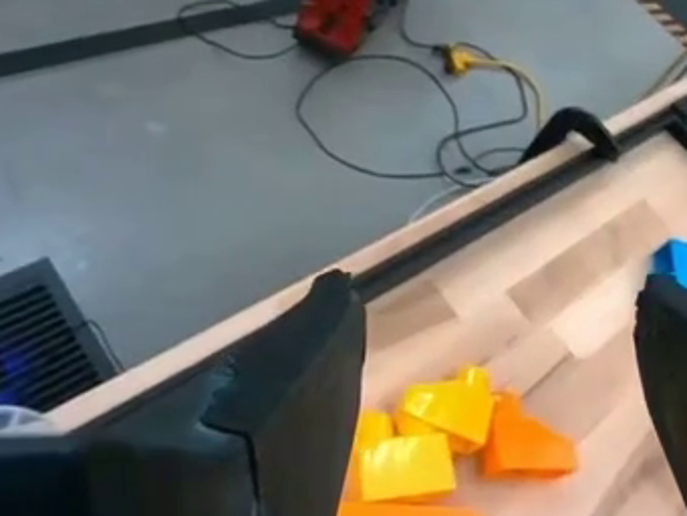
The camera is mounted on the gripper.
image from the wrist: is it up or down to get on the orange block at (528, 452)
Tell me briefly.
Shift down.
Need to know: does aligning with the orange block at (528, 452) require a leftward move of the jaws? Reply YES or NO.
NO.
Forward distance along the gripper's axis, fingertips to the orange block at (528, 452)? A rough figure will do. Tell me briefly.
It's 275 mm.
